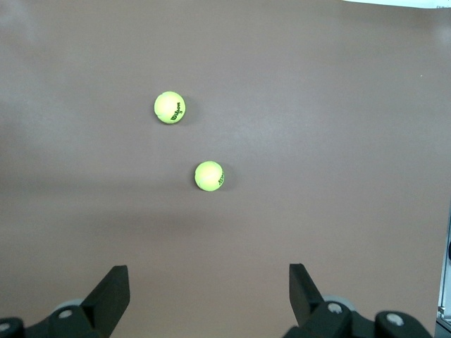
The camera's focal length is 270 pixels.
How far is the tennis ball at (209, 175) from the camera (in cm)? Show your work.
True size ≈ 6.6 cm
Edge pixels: (209, 161), (209, 191)
Size in pixels = 191 − 161 = 30 px
Depth = focal length × true size / size in pixels = 270 × 6.6 / 30 = 59.4 cm
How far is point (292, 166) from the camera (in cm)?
66.9
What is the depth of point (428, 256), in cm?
71.0
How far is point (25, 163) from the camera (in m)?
0.629
